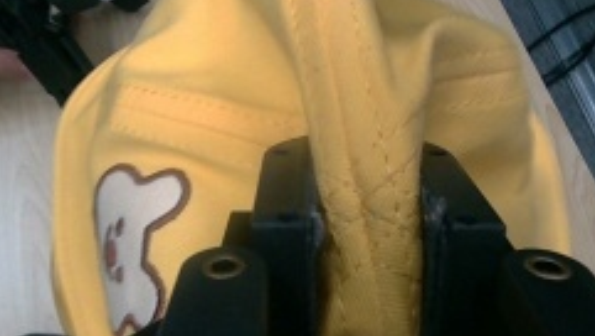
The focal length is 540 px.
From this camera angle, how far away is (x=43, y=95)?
435 millimetres

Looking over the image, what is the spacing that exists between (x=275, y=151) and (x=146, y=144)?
0.121 ft

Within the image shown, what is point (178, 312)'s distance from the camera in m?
0.063

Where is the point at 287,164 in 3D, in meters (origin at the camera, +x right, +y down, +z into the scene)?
(-0.002, -0.001, 0.094)

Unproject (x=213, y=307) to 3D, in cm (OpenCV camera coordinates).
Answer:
(-1.0, 1.6, 6.4)

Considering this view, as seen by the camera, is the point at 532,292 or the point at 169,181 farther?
the point at 169,181

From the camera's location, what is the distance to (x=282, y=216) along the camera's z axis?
78 mm

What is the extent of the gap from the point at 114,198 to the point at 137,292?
0.96 inches

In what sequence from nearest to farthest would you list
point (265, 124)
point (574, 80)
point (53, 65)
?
point (265, 124), point (53, 65), point (574, 80)

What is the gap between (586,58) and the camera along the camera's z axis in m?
1.358

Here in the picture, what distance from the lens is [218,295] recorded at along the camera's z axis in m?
0.066

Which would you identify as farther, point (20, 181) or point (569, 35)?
point (569, 35)

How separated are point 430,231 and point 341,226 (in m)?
0.013

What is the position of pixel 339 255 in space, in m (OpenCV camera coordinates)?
(0.007, 0.014, 0.085)

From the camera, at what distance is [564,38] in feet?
4.496

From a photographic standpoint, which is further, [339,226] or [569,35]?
[569,35]

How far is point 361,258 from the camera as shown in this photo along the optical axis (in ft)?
0.273

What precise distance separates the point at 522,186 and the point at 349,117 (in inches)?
3.32

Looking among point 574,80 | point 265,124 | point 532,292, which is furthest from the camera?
point 574,80

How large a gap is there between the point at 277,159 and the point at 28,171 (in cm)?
37.6

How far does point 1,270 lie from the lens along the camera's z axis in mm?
385

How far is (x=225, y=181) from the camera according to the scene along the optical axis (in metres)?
0.111

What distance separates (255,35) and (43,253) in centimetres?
34.7
